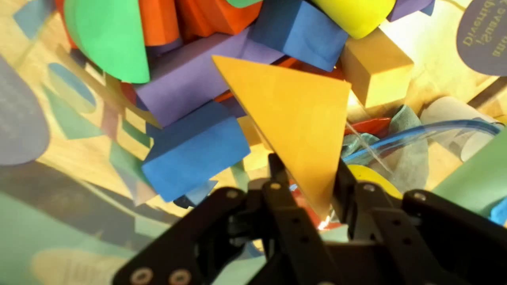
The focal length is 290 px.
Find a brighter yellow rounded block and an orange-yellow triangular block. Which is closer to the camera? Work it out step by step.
Brighter yellow rounded block: pixel (358, 15), depth ≈ 20.7 cm
Orange-yellow triangular block: pixel (293, 100), depth ≈ 15.4 cm
Depths: 15.4 < 20.7
Closer: orange-yellow triangular block
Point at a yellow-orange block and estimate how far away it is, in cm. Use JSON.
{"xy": [377, 64], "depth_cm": 21.8}
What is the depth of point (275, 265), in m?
0.085
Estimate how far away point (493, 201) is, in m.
0.204
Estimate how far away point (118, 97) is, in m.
0.235
